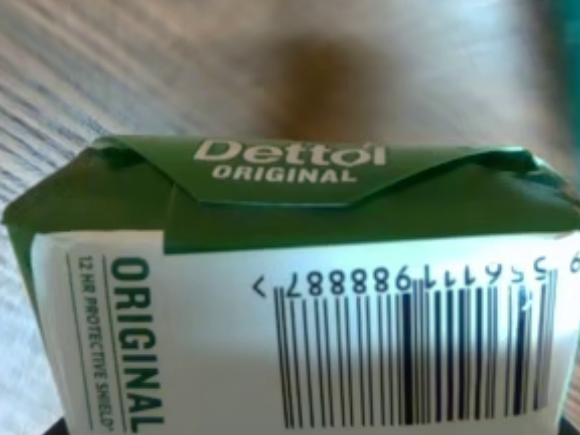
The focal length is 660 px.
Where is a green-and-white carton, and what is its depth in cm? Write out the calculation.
Pixel: (313, 299)
Opposite edges: (44, 335), (577, 340)
Apparent span = √((577 − 44)² + (340 − 335)²) = 533 px
True span ≈ 4.7 cm
Distance from the camera = focal length × true span / apparent span = 660 × 4.7 / 533 = 5.8 cm
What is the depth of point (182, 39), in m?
0.119
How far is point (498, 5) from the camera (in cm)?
11.8
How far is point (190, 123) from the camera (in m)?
0.125
